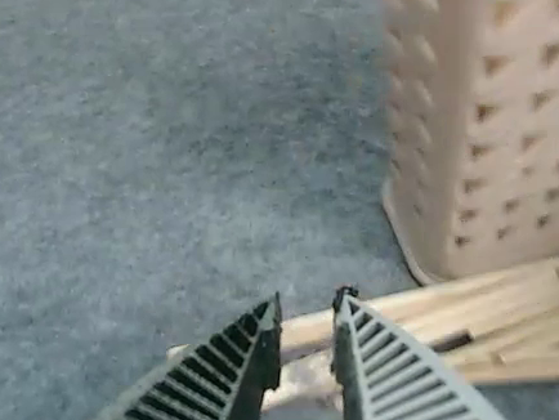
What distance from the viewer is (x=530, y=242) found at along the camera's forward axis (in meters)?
0.22

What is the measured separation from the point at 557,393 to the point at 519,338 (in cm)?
2.2

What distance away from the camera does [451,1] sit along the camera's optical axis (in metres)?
0.14

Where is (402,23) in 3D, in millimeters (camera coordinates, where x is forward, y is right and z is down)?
(178, 38, -57)

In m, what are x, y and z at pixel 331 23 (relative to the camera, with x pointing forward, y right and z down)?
(0.372, 0.033, -0.119)

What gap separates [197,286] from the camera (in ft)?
0.83

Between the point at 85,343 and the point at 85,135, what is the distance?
132mm

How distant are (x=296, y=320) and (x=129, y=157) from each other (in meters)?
0.14

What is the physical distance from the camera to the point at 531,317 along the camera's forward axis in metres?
0.21

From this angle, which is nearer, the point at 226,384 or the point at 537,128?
the point at 226,384

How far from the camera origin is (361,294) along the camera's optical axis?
9.44 inches

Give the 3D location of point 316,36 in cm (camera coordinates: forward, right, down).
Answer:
(36.5, 2.3, -10.8)

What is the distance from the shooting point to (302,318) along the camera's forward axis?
0.733 ft

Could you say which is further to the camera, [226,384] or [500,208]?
[500,208]

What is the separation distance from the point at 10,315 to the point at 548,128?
0.22 m

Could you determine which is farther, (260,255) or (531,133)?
(260,255)

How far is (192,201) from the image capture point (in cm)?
28.6

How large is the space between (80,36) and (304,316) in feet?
0.88

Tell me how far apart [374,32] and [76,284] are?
22.8 cm

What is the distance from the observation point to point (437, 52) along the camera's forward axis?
0.16 metres

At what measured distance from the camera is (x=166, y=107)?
0.34 meters

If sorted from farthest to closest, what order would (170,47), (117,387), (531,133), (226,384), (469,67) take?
(170,47) > (117,387) > (531,133) > (469,67) > (226,384)

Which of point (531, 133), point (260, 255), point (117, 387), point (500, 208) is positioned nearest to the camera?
point (531, 133)
